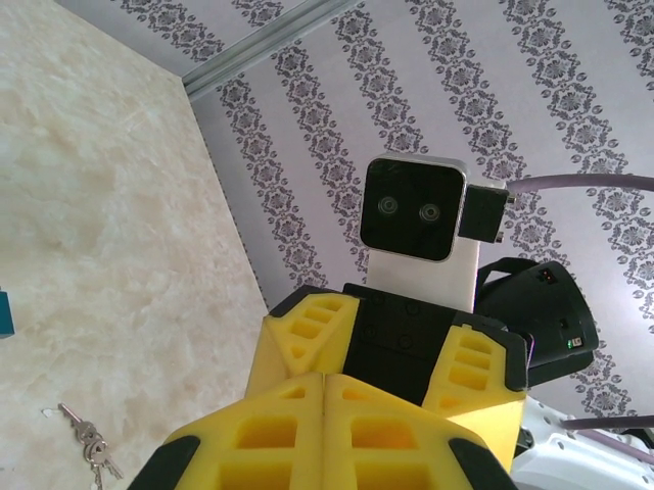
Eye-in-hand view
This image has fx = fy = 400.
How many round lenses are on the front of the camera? Two.
Need depth of the spot at pixel (645, 219) from the camera. Tell me briefly. Its depth is about 62.7cm.
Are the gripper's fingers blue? No, they're yellow and black.
How far is the spot at pixel (536, 111) from where the picture was taken? Tell me briefly. The camera is 66.5cm from the spot at pixel (536, 111).
Depth of the spot @ (90, 449) from the viewer? Tell me briefly. Its depth is about 33.4cm.
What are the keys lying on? The keys are on the beige, marble-patterned surface.
